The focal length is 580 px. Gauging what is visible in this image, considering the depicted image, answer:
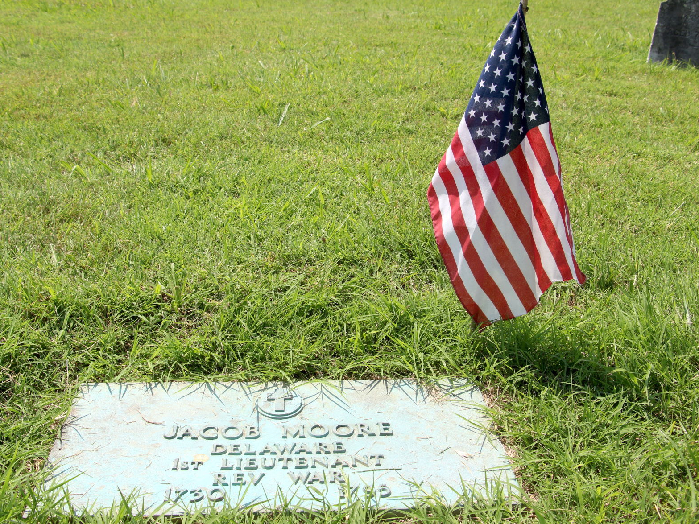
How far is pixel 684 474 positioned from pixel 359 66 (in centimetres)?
484

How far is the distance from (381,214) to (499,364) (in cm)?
119

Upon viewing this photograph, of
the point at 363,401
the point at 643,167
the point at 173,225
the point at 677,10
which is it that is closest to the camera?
the point at 363,401

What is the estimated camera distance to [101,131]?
13.7 feet

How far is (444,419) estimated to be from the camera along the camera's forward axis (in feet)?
6.79

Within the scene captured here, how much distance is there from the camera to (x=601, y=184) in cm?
370

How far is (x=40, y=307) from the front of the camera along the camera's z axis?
2.41 meters

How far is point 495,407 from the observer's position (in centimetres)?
218

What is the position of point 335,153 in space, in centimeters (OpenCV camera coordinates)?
(-10, -75, 402)

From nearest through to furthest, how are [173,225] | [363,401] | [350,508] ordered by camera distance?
[350,508], [363,401], [173,225]

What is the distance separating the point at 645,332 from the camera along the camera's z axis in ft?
7.83

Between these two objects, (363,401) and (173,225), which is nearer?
(363,401)

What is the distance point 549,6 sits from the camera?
924cm

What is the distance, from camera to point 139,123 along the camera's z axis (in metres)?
4.32

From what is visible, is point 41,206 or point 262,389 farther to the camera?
point 41,206

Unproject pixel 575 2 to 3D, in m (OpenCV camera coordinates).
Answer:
(3.71, -4.26, 9.61)

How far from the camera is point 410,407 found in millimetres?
2120

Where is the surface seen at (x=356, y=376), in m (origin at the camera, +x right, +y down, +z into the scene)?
(0.03, 0.46, 2.30)

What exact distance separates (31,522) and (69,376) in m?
0.68

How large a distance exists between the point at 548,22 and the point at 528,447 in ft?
24.9

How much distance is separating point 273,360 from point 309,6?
7941mm

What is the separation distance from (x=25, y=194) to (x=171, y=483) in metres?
2.27
